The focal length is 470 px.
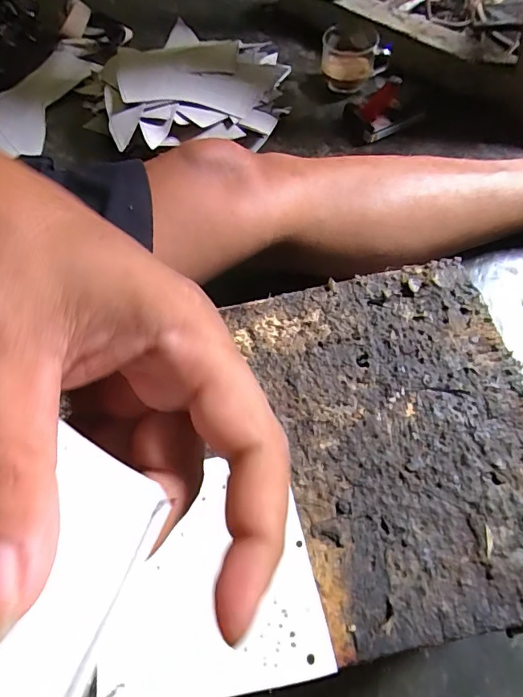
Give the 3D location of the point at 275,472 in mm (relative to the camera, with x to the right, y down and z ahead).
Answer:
(4, 33, 126)

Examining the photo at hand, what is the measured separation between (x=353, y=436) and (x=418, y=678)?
0.723ft

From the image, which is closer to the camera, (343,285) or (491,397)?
(491,397)

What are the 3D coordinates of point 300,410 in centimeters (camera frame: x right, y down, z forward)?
(2.2, 3.4, 26.2)

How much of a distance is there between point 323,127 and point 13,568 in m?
0.639

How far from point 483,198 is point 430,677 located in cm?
41.4

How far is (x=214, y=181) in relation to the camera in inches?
15.12

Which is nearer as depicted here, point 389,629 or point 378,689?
point 389,629

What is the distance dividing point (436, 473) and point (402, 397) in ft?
0.139

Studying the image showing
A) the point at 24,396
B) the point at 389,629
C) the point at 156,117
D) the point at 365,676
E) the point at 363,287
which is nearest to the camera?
the point at 24,396

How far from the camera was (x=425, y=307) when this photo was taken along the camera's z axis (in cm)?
29.1

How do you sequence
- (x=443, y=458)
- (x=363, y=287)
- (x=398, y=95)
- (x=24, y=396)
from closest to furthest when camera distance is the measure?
(x=24, y=396) < (x=443, y=458) < (x=363, y=287) < (x=398, y=95)

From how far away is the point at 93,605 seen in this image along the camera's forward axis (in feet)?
0.355

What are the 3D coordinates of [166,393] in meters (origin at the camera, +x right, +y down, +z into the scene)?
(-0.028, 0.013, 0.136)

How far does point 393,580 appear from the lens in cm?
22.4

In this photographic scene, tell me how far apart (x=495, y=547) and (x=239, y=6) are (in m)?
0.876

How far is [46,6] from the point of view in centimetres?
72.9

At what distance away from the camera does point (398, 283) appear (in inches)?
11.75

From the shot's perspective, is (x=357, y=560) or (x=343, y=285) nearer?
(x=357, y=560)

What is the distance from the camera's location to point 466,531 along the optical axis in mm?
233

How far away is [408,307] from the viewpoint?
29.2 centimetres

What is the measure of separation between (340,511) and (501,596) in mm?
78

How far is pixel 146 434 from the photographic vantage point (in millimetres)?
139
